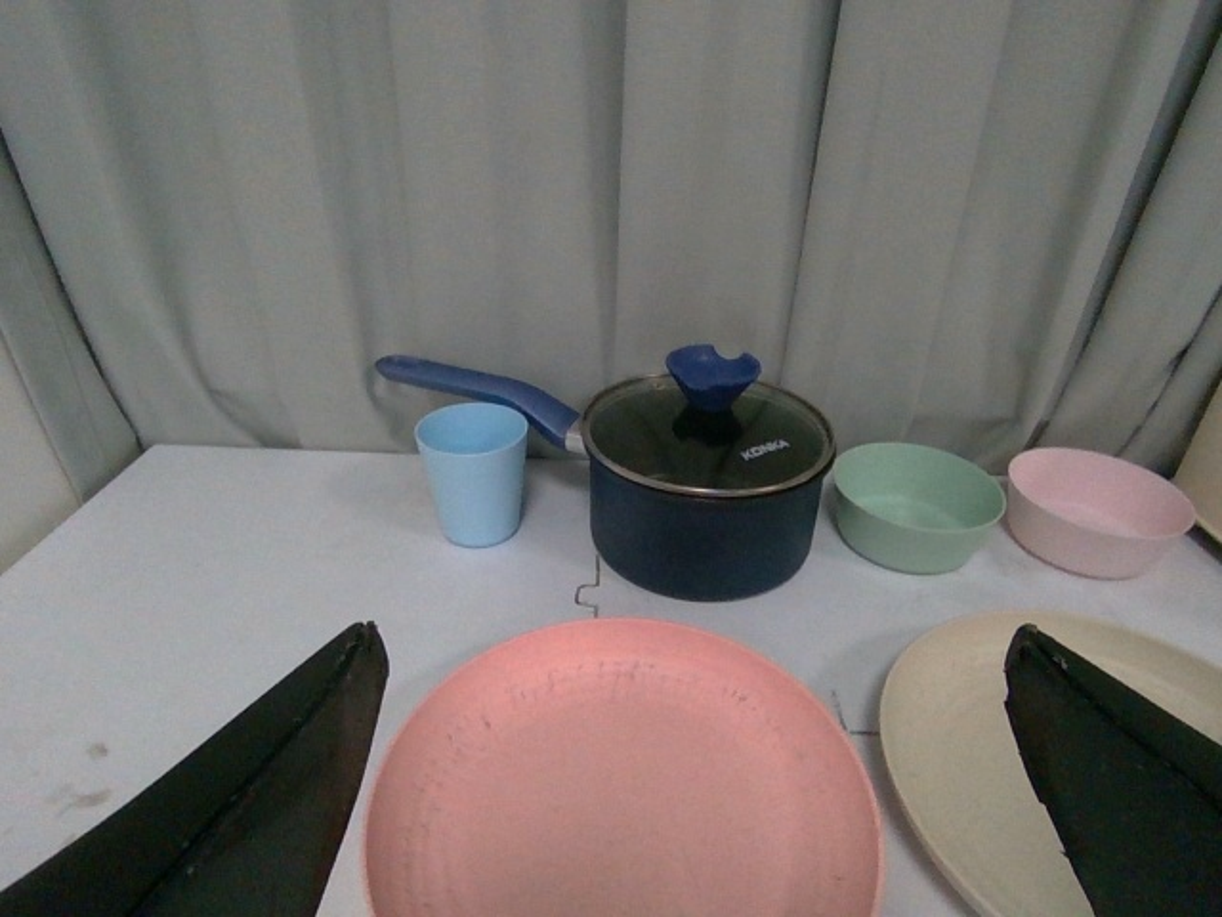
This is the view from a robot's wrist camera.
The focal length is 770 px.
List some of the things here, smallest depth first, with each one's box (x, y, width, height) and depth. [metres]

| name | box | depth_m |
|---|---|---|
| pink plate | [365, 619, 517, 298] | 0.387 |
| dark blue saucepan | [376, 346, 460, 256] | 0.469 |
| gray curtain | [0, 0, 1222, 470] | 0.524 |
| light blue cup | [414, 403, 113, 145] | 0.562 |
| pink bowl | [1006, 447, 189, 132] | 0.598 |
| green bowl | [832, 443, 174, 130] | 0.598 |

